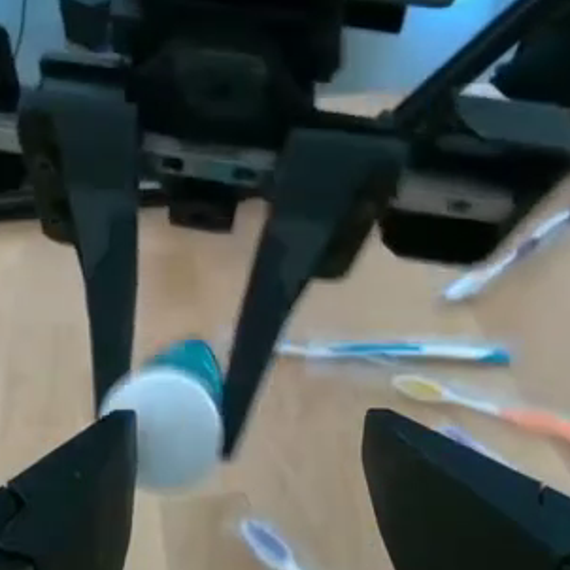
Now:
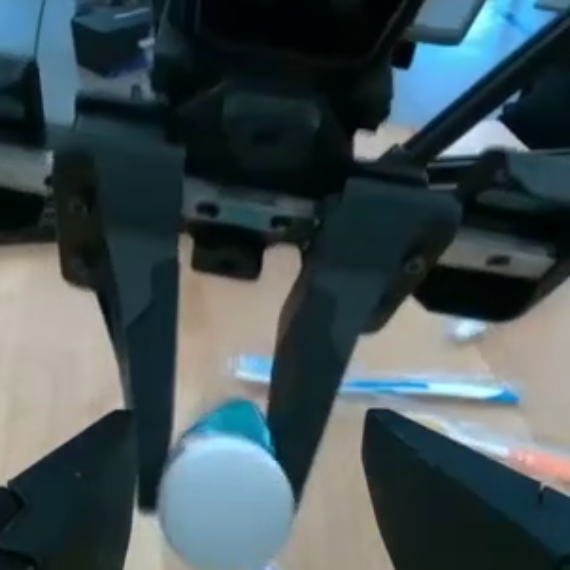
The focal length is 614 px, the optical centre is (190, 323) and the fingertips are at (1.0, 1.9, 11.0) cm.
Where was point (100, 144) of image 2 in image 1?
[60, 102]
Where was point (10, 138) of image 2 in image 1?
out of view
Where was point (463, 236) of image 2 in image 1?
[420, 182]
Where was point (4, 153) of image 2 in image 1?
out of view
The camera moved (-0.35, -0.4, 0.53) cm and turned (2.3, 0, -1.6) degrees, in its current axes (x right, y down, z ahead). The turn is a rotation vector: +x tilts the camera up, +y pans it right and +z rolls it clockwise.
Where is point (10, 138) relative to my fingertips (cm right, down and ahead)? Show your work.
In image 1: out of view, so can't triangulate
Depth by eye: about 15.4 cm
Right of the camera = (x - centre x) * depth / focal length = (10 - 190) * 15.4 / 614 = -4.5 cm
Down from the camera = (y - centre y) * depth / focal length = (138 - 323) * 15.4 / 614 = -4.6 cm
From the fingertips = (right, down, depth) - fingertips = (-4.5, -4.6, 15.4) - (1.0, 1.9, 11.0) = (-5.5, -6.5, 4.4) cm
Between the fingers? no
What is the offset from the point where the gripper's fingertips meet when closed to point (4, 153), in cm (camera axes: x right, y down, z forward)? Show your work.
In image 1: out of view, so can't triangulate
Depth by eye: about 15.3 cm
Right of the camera = (x - centre x) * depth / focal length = (4 - 190) * 15.3 / 614 = -4.6 cm
Down from the camera = (y - centre y) * depth / focal length = (153 - 323) * 15.3 / 614 = -4.2 cm
From the fingertips = (right, down, depth) - fingertips = (-4.6, -4.2, 15.3) - (1.0, 1.9, 11.0) = (-5.6, -6.1, 4.3) cm
Between the fingers? no
